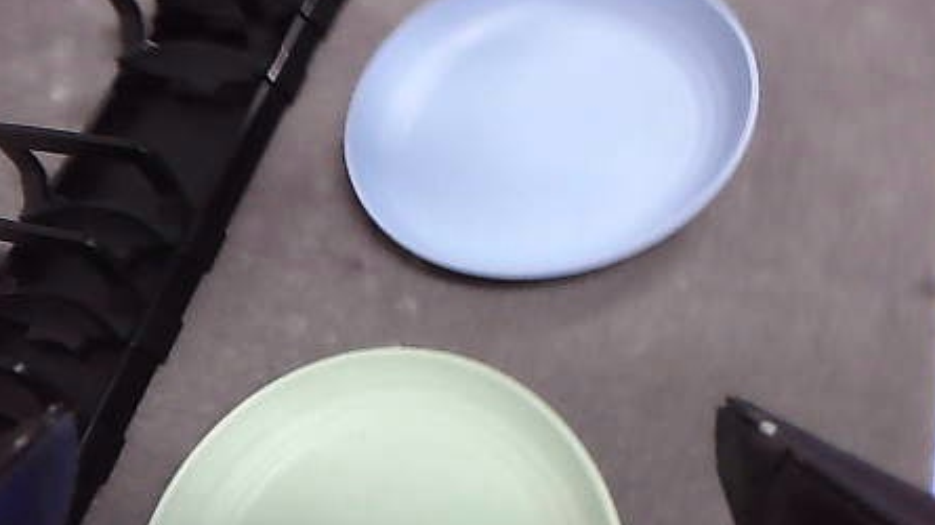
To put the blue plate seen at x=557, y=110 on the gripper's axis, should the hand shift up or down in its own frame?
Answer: down
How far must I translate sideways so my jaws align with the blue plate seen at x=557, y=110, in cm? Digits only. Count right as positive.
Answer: +8.1
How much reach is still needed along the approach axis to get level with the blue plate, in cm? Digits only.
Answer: 36.5
